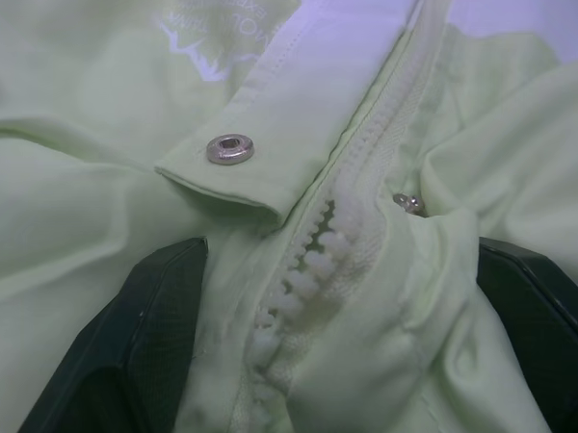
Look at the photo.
Measured from the camera, the closer of the spot at pixel (210, 161) and the spot at pixel (171, 71) is the spot at pixel (210, 161).
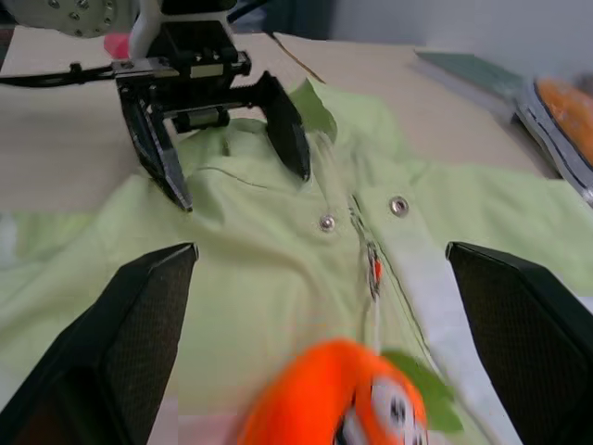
Measured from the camera, the closer of the spot at pixel (132, 283) and the spot at pixel (389, 233) is the spot at pixel (132, 283).
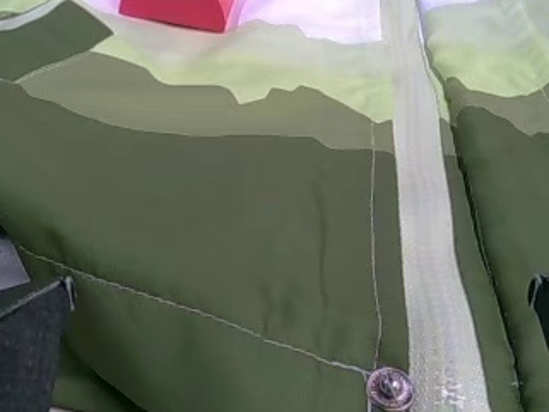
Measured from the camera, the closer of the spot at pixel (315, 341) and the spot at pixel (110, 82) is the spot at pixel (315, 341).
